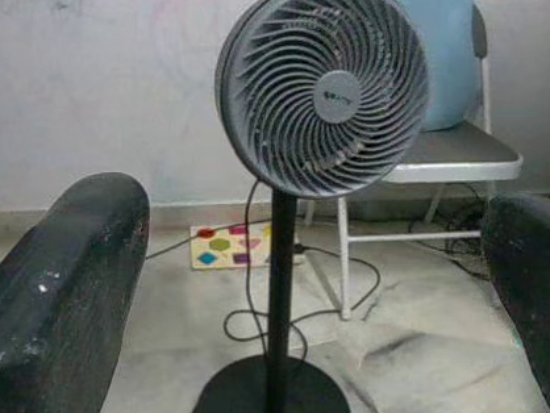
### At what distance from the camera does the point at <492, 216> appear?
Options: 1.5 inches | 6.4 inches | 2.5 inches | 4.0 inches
4.0 inches

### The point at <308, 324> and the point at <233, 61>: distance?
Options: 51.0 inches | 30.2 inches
30.2 inches

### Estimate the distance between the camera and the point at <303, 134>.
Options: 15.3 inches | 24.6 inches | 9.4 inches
24.6 inches

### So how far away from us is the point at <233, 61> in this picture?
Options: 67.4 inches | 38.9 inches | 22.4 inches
22.4 inches

